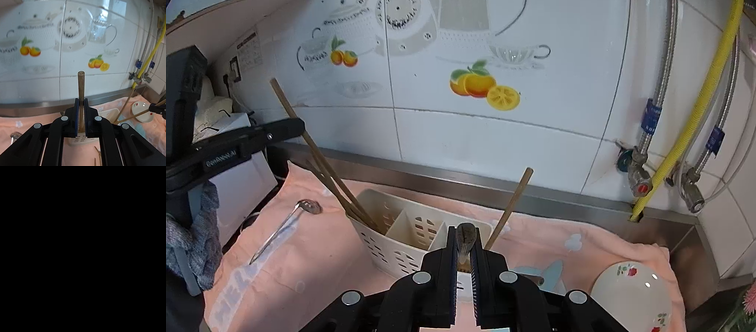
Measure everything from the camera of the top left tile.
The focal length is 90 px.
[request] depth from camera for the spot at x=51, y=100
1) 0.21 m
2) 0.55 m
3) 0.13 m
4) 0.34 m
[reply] 4
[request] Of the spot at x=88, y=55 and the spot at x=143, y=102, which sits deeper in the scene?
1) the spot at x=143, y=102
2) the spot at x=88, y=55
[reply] 1
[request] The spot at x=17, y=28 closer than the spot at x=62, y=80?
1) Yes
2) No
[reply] 1
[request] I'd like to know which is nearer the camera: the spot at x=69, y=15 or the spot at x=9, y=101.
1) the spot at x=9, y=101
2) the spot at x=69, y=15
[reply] 2
